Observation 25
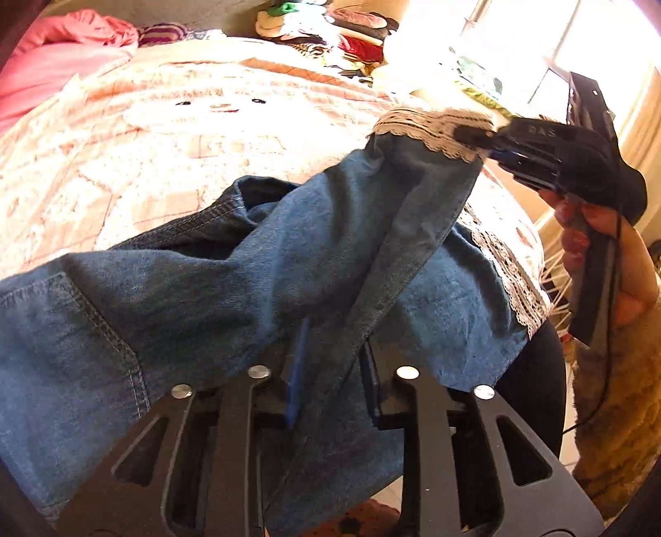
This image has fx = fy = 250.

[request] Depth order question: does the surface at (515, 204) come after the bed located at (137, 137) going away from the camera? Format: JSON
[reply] {"answer": true}
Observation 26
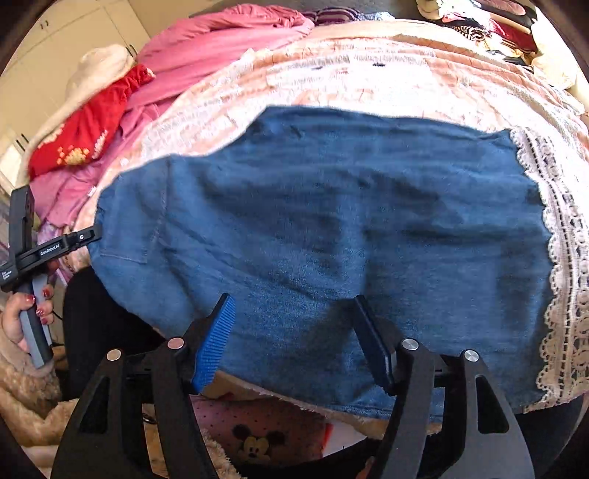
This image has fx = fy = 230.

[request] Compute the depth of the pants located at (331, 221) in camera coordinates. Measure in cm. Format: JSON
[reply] {"answer_cm": 13.2}
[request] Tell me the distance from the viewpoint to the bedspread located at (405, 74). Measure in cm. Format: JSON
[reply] {"answer_cm": 24.0}
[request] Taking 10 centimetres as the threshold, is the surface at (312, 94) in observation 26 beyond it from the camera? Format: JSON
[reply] {"answer": true}
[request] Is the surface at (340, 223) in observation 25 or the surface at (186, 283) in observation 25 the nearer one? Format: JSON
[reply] {"answer": "surface at (186, 283) in observation 25"}
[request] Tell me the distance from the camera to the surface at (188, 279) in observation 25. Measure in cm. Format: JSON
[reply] {"answer_cm": 8.9}
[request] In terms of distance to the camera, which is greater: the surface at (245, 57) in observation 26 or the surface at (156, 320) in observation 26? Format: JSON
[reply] {"answer": "surface at (245, 57) in observation 26"}
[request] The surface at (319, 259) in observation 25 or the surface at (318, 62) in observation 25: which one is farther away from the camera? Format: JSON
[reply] {"answer": "surface at (318, 62) in observation 25"}
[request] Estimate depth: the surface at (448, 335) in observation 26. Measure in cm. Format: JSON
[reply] {"answer_cm": 8.8}
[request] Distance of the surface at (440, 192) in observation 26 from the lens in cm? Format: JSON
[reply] {"answer_cm": 11.6}
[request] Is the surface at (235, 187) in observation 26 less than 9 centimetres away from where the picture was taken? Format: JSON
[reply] {"answer": false}
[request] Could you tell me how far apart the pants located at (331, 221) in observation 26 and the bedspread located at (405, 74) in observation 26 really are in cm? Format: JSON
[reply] {"answer_cm": 30.5}
